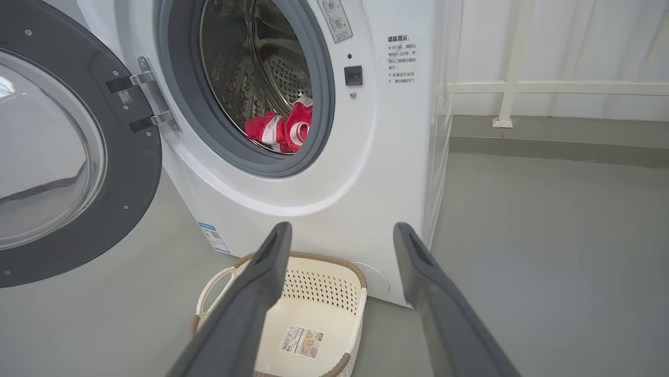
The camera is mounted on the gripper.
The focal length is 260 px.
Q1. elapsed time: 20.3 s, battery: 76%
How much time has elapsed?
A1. The elapsed time is 20.3 s.

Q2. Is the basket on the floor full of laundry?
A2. No, the basket has no laundry in it.

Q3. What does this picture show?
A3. A gripper reaches toward a white front-loading washing machine with its door open and red and white fabric inside, with a cream-coloured basket on the grey floor in front of it.

Q4. From where the camera sits, does the white railing @ (522, 86) lie nearer than the clothes @ (280, 130)?
A4. No.

Q5. Which one is more in the foreground, the surface at (218, 151) or the surface at (268, 107)? Answer in a sentence.
A5. Looking at the surface at (218, 151) and the surface at (268, 107), what sits nearer the lens is the surface at (218, 151).

Q6. What's the straight distance from the white railing @ (522, 86) over to the clothes @ (280, 130), in millimeters? Answer in a sentence.
A6. The distance separating the white railing @ (522, 86) and the clothes @ (280, 130) is roughly 870 mm.

Q7. What distance is there between the surface at (477, 236) and the surface at (612, 238), in millimeters? Answer in a sentence.
A7. The direct distance between the surface at (477, 236) and the surface at (612, 238) works out to 294 mm.

